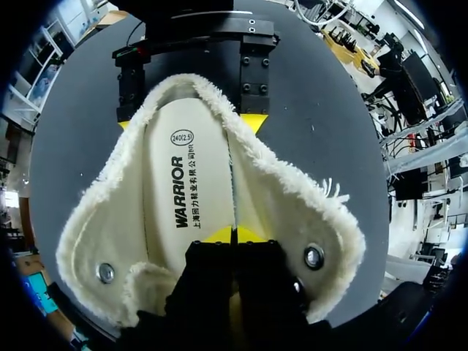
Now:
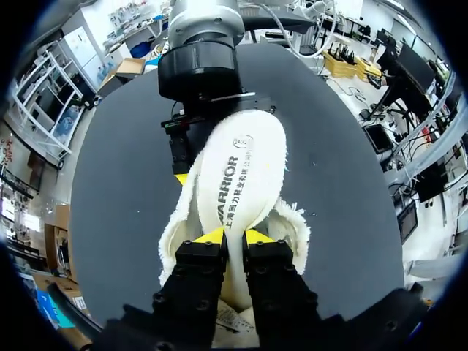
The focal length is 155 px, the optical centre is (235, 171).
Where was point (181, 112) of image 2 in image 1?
[141, 39]
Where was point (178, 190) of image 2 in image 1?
hidden
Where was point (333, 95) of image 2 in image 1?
[338, 64]
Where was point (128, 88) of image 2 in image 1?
[101, 34]
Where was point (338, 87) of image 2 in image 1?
hidden
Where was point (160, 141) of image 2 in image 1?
[117, 84]
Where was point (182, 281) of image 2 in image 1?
on the gripper
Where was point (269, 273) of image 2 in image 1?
on the gripper
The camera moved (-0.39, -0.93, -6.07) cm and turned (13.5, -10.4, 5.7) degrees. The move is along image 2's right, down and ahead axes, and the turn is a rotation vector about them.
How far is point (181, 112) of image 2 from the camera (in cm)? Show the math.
In image 1: (141, 39)
Lens distortion: too large to triangulate
Depth by eye: about 17.3 cm
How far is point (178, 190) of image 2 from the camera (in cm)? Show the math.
In image 1: hidden, so can't triangulate
Depth by eye: about 20.2 cm
